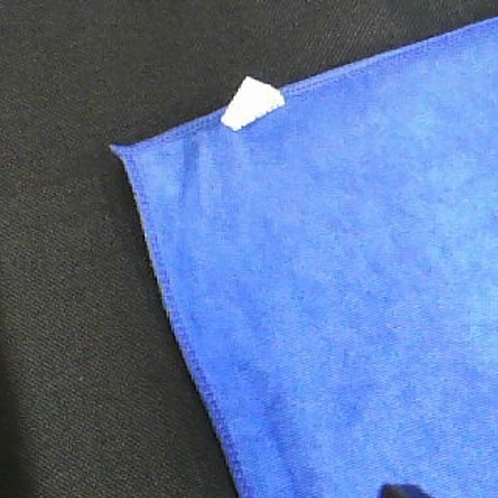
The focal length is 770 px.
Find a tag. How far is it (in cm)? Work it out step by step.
Position in the image: (256, 105)
Edge pixels: (240, 129), (268, 84)
Size in the image = sqrt((268 - 240)^2 + (129 - 84)^2) = 53 px
Real size ≈ 2.5 cm
Distance from the camera = focal length * real size / size in the image = 770 * 2.5 / 53 = 36.3 cm
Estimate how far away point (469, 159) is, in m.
0.355
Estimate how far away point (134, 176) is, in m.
0.369
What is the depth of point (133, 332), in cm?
35.9
